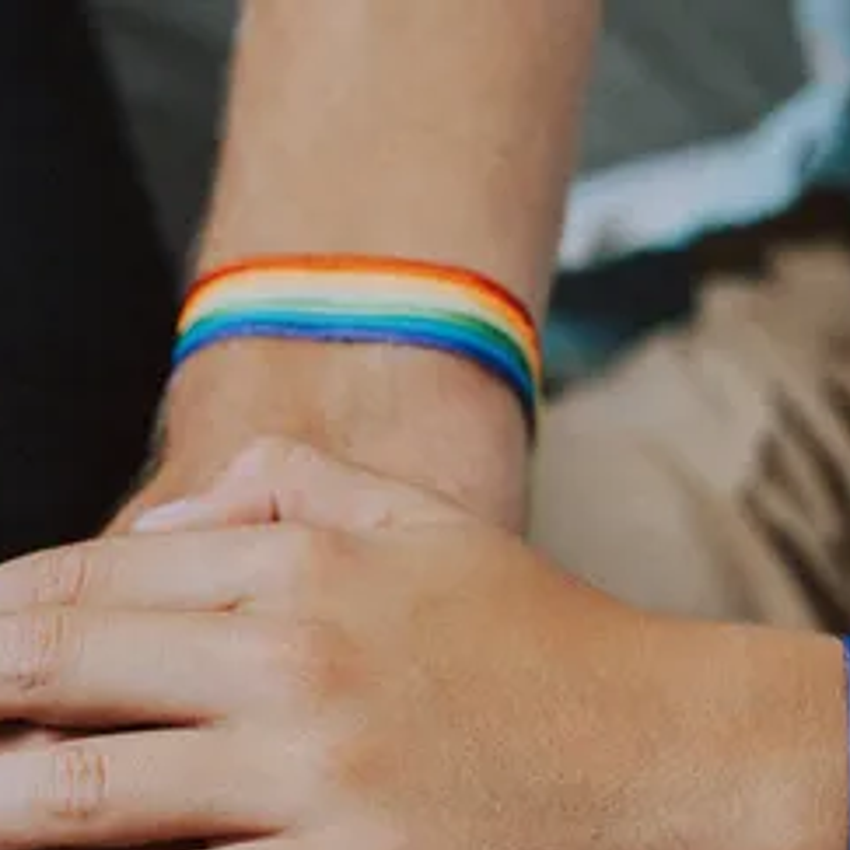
the rainbow striped wristband seen at 369,313 estimated length: 0.062 m
the rainbow striped wristband seen at 369,313 grasp width: 0.016 m
the rainbow striped wristband seen at 369,313 distance from lens: 0.614 m
